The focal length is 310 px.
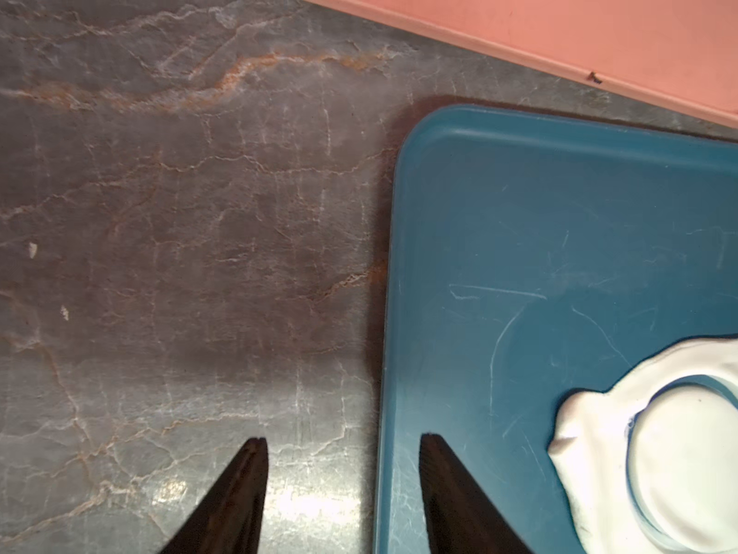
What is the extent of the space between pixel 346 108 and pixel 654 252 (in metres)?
0.180

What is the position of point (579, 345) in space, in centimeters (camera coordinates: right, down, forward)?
(10.7, 3.3, 16.8)

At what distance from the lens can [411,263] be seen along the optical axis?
0.153 m

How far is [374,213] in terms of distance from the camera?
154mm

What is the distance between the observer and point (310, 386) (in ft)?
0.475

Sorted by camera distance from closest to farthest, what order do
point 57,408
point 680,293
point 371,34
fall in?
point 57,408 < point 371,34 < point 680,293

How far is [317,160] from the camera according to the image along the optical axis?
0.491 feet

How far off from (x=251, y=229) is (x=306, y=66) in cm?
8.1

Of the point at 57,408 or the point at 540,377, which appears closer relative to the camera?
the point at 57,408

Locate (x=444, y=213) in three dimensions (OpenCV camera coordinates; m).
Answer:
(0.037, -0.029, 0.157)

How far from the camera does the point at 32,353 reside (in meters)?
0.121

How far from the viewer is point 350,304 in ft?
0.493

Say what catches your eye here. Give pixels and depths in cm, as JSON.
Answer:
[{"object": "blue tray", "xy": [527, 216], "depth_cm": 16.6}]

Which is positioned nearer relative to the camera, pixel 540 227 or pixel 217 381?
pixel 217 381

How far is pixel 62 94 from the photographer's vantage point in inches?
5.00

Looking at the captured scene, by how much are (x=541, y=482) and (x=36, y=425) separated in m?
0.232

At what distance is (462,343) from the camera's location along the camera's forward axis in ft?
0.511

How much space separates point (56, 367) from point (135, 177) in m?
0.085
